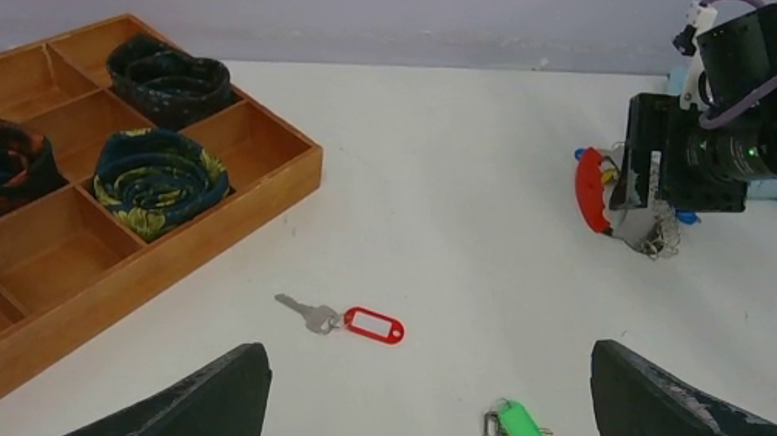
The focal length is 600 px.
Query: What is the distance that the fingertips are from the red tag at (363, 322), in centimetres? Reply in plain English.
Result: The Euclidean distance from the gripper fingertips to the red tag at (363, 322) is 32.2 cm.
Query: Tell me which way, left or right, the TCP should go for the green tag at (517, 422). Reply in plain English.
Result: To grasp the green tag at (517, 422), the jaws have to slide right.
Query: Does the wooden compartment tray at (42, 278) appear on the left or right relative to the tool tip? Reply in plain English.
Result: The side of the gripper that the wooden compartment tray at (42, 278) is on is the left.
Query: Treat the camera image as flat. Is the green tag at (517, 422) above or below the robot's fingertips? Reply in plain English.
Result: The green tag at (517, 422) appears below the robot's fingertips in the camera image.
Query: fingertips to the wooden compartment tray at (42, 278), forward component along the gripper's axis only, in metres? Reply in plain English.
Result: The along-axis distance from the fingertips to the wooden compartment tray at (42, 278) works out to 0.185 m.
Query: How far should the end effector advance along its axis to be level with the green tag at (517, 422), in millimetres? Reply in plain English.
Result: Measured along the approach axis, the fingertips are short of the green tag at (517, 422) by 115 mm.
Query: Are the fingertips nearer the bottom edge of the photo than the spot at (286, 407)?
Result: No.
